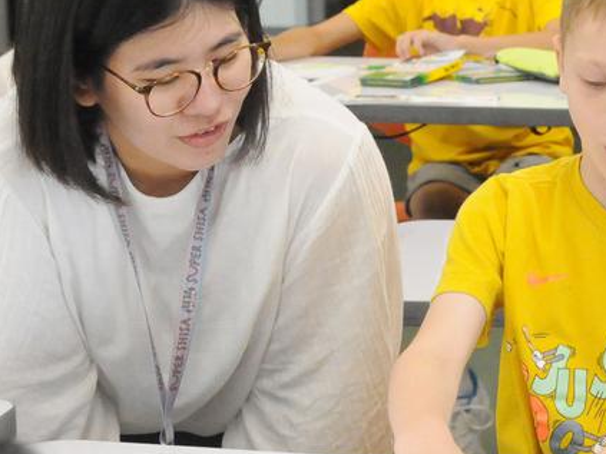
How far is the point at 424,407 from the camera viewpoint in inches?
67.5

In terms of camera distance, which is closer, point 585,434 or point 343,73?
point 585,434

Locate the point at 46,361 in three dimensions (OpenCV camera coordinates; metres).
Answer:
(-0.28, 0.15, 1.98)

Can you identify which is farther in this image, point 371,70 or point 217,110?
point 371,70

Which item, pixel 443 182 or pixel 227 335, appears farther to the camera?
pixel 443 182

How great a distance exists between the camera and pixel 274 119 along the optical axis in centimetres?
207

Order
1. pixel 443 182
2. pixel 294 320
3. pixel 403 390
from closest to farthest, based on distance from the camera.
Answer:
pixel 403 390 → pixel 294 320 → pixel 443 182

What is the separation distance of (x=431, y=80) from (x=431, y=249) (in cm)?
116

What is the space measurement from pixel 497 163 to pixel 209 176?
78.1 inches

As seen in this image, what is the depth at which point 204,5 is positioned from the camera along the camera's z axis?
1891mm

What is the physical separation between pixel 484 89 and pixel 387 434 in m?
1.72

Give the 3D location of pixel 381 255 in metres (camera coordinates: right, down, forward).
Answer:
(0.09, 0.03, 2.09)

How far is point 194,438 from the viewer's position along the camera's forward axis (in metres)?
2.19

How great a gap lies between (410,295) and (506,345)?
53 cm

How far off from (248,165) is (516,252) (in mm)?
327

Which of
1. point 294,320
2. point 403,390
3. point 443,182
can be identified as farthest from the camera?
point 443,182

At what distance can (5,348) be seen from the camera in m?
1.96

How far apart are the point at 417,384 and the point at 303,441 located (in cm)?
36

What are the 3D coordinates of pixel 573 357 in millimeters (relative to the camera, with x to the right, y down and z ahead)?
(284, 137, 1878)

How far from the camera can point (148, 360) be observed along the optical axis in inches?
80.6

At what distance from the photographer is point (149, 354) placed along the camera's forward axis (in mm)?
2042

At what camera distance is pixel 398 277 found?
216 centimetres

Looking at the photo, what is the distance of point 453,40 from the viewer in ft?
13.4
